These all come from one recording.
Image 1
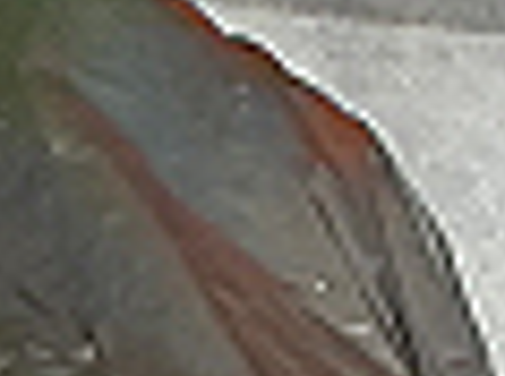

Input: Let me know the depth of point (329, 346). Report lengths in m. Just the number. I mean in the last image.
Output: 0.154
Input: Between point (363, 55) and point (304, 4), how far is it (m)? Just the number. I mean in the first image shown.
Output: 0.094
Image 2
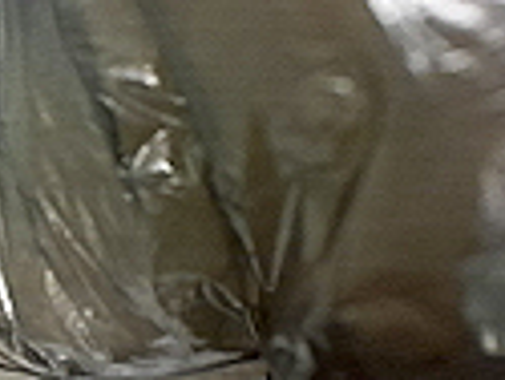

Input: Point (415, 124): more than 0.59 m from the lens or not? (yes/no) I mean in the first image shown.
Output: Yes.
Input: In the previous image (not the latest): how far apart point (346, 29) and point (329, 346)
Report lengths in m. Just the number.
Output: 0.841
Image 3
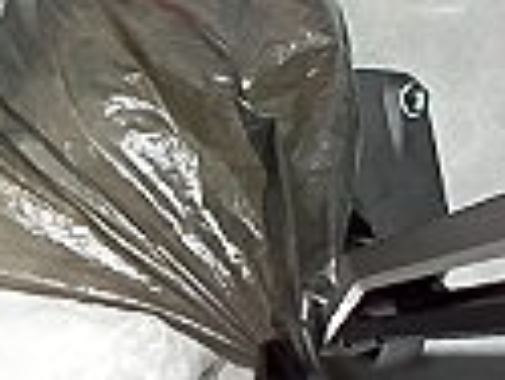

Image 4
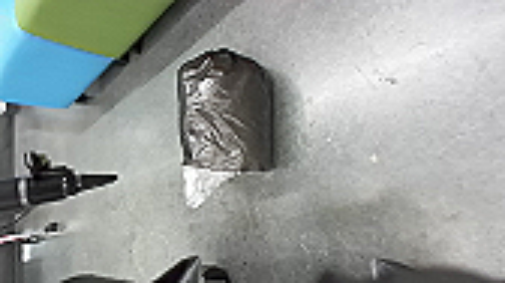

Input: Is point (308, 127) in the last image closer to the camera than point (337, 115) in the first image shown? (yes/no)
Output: No.
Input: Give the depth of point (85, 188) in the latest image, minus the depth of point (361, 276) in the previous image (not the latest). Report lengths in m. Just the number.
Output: 0.277
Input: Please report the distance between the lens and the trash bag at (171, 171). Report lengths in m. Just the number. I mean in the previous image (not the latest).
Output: 0.133
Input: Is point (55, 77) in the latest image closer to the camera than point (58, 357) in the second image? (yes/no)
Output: No.
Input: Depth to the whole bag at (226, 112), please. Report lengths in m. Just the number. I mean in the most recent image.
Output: 0.644
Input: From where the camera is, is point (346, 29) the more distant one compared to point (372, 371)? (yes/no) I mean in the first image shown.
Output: Yes.
